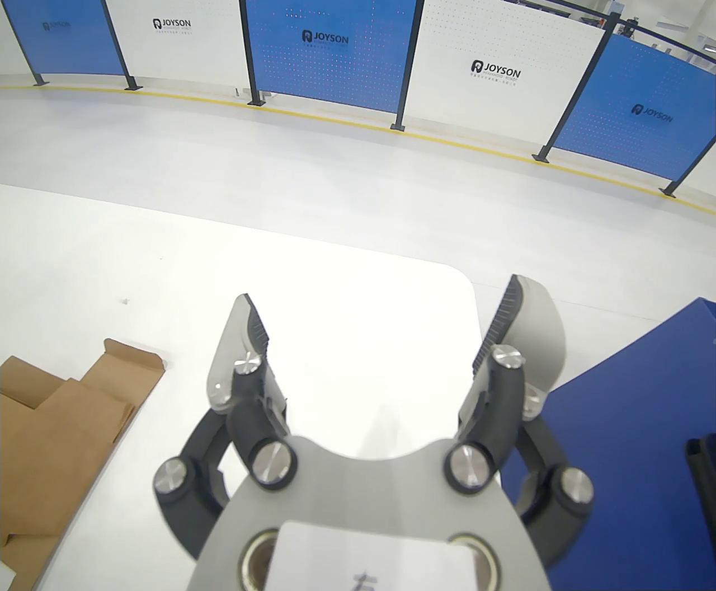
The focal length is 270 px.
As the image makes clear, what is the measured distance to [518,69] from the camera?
2199 mm

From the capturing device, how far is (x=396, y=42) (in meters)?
2.22

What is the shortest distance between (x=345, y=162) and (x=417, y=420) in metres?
2.15

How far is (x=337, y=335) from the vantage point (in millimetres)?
334

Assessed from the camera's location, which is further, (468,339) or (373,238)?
(373,238)

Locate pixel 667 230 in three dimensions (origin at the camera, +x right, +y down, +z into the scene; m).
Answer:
(2.430, -0.406, 2.054)

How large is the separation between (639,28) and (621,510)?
3.23 meters

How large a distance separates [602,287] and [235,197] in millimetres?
2261

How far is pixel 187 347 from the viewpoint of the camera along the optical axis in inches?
11.63

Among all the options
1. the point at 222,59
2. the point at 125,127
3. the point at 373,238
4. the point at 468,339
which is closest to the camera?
the point at 468,339

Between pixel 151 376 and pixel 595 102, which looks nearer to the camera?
pixel 151 376

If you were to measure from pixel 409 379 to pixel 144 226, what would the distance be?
47.6 centimetres

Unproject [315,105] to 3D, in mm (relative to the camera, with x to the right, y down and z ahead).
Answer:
(-554, -1831, 2736)

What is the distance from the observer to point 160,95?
2.69m

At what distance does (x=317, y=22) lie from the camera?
2197mm

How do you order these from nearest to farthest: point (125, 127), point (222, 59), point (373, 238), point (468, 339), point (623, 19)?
point (468, 339)
point (373, 238)
point (623, 19)
point (125, 127)
point (222, 59)

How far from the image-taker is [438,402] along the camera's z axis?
297 millimetres

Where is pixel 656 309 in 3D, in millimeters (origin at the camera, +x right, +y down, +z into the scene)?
(1622, 165, 1437)

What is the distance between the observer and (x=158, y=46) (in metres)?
2.44

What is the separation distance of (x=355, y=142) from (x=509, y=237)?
1.54 m

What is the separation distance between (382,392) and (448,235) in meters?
1.49

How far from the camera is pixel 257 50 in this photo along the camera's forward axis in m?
2.42
